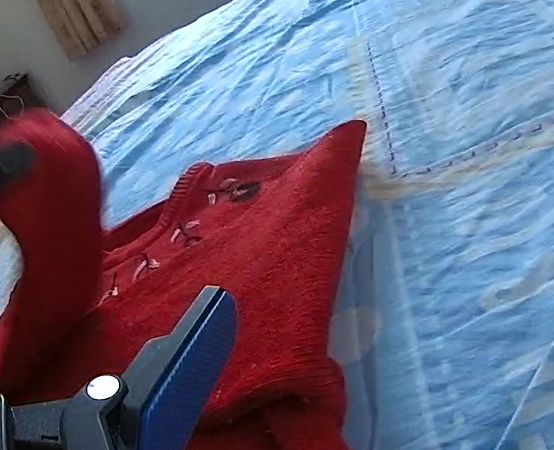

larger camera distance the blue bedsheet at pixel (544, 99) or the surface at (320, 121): The surface at (320, 121).
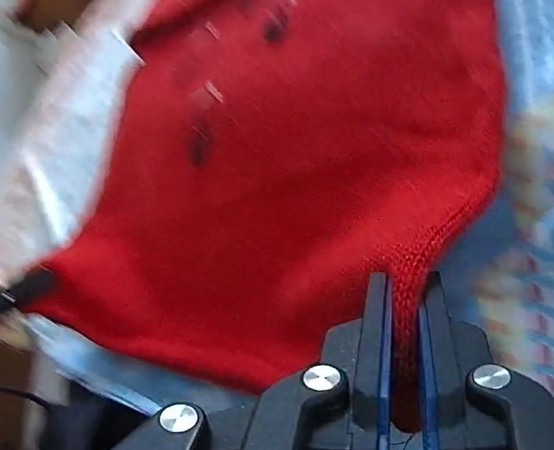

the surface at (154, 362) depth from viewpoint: 27.2 cm.
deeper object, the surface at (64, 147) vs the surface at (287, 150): The surface at (64, 147).
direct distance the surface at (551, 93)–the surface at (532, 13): 4.5 cm.
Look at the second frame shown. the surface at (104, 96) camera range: 53.0 cm.
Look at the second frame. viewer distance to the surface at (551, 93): 15.6 cm.
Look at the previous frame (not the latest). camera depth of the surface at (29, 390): 26.9 cm.
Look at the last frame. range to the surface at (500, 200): 16.4 cm.
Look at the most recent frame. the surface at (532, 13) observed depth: 16.9 cm.
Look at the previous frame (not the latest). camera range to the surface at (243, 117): 43.3 cm.
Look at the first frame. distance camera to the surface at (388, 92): 32.7 cm.
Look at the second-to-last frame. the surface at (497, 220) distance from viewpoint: 19.2 cm.
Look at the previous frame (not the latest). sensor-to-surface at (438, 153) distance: 25.1 cm.
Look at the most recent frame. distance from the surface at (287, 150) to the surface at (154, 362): 15.2 cm.
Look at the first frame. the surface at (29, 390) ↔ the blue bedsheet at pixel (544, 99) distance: 37.8 cm.
